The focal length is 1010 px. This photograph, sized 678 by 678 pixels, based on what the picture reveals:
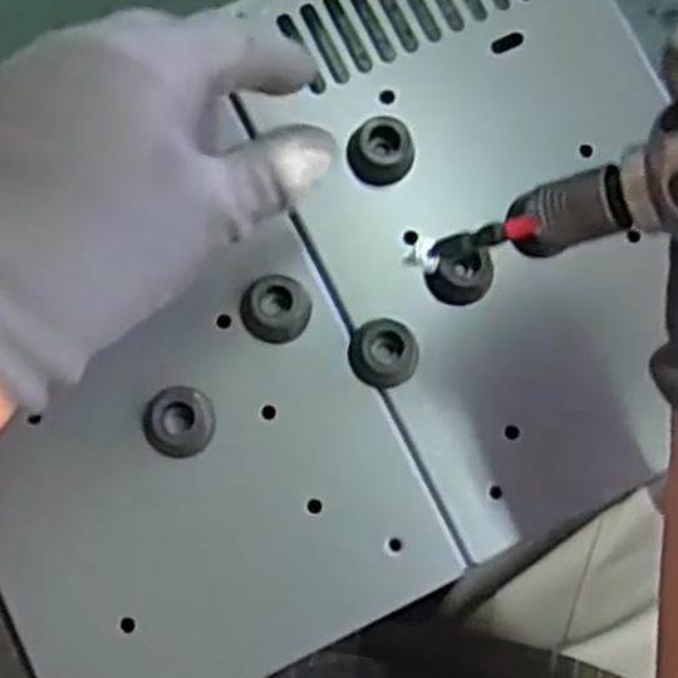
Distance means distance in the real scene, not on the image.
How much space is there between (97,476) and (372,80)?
7.09 inches

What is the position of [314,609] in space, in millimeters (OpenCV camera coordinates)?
(-9, 94, 347)

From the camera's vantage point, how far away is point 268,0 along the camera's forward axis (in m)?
0.390

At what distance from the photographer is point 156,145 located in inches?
10.74

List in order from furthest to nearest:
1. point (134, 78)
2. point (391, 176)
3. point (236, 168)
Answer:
point (391, 176) → point (236, 168) → point (134, 78)

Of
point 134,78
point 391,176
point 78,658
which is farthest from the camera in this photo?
point 391,176

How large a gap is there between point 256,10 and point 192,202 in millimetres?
137

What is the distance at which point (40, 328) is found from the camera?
10.38 inches

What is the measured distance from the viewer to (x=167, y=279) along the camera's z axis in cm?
28.7

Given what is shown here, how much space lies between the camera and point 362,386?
363 millimetres

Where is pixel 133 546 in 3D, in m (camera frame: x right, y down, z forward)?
(-0.072, 0.072, 0.347)

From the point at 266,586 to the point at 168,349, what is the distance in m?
0.091

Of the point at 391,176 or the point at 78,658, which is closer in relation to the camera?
the point at 78,658

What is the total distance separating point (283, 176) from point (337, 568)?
0.137 metres

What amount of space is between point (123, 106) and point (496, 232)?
10.7 centimetres

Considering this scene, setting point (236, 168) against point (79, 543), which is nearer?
point (236, 168)

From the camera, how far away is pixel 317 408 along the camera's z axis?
36.0 centimetres

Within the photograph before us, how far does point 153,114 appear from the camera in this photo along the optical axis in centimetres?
27.1

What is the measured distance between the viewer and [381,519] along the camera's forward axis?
35.5 centimetres

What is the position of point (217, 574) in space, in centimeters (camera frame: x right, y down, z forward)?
(-4.2, 8.2, 34.6)

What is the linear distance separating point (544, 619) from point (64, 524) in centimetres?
29.0

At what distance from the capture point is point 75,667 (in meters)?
0.337

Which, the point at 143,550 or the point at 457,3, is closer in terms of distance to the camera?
the point at 143,550
